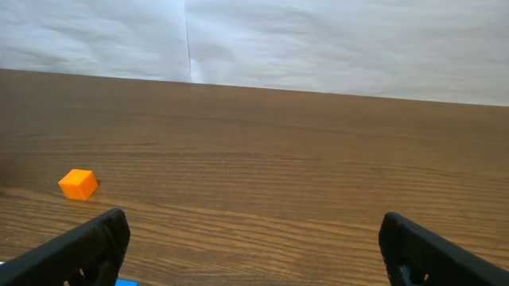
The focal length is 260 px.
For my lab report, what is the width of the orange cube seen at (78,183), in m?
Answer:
Roughly 0.041 metres
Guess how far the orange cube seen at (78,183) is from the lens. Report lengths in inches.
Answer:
Roughly 12.2 inches
